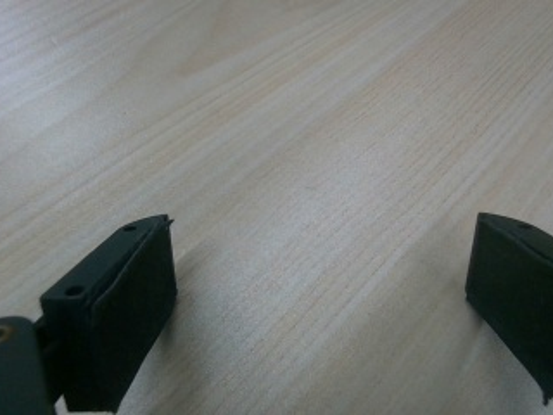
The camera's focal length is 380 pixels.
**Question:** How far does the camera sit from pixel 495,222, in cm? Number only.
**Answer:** 8.1

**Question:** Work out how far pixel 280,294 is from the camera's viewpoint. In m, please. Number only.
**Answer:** 0.104

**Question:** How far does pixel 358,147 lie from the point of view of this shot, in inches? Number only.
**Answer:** 5.0

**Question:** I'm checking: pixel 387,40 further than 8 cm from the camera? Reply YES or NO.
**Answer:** YES

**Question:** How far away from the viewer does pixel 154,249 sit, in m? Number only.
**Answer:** 0.080

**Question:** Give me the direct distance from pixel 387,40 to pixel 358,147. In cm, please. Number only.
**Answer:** 5.9

